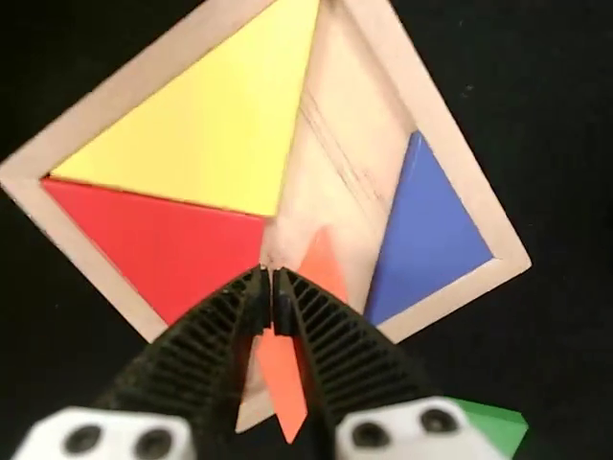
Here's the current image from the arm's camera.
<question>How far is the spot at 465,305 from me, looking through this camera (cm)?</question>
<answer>14.9</answer>
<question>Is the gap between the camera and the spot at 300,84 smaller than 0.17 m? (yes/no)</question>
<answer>yes</answer>
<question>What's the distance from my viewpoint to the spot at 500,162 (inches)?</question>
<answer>5.3</answer>
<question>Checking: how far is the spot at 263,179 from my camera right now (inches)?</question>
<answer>5.0</answer>
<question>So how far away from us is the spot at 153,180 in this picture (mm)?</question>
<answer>126</answer>
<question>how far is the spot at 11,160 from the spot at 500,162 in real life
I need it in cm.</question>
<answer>14.5</answer>
